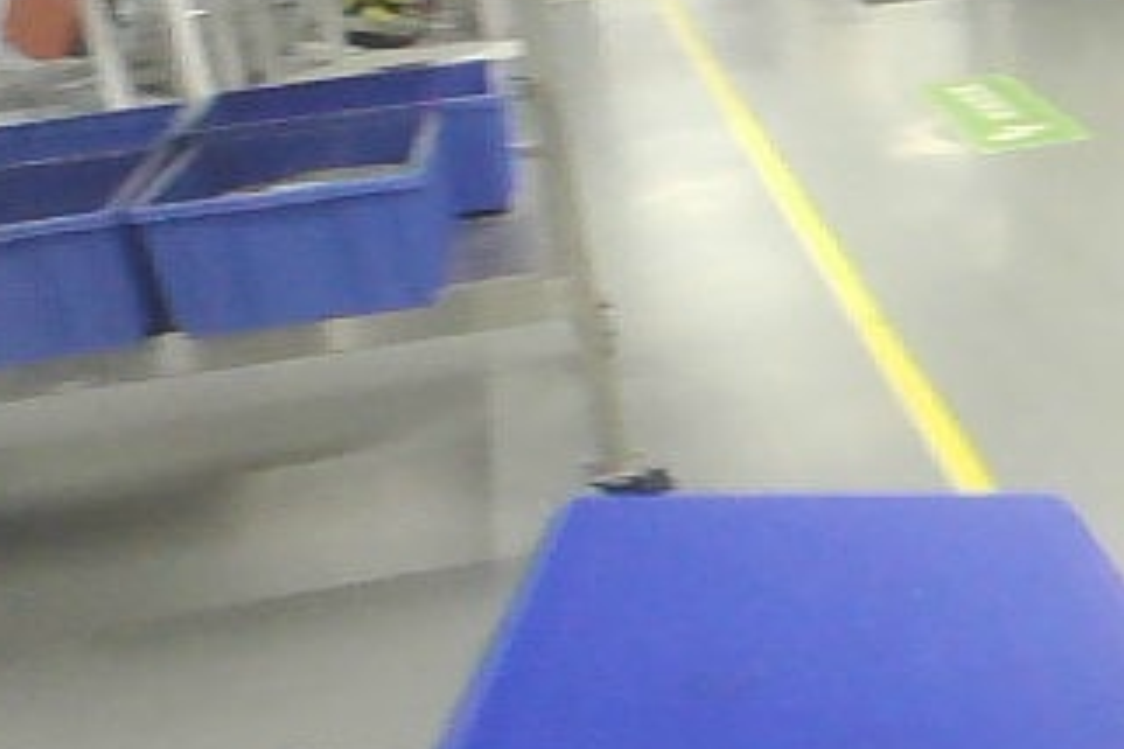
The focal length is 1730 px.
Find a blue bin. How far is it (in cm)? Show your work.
Pixel: (292, 222)
Edges: (144, 241), (446, 203)
Size in pixels = √((446 − 144)² + (241 − 203)²) = 304 px
Physical size ≈ 35.9 cm
Depth = focal length × physical size ÷ size in pixels = 1730 × 35.9 ÷ 304 = 204.3 cm
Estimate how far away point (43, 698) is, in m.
2.137
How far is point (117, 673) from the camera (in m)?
2.173
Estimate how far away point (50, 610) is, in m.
2.338
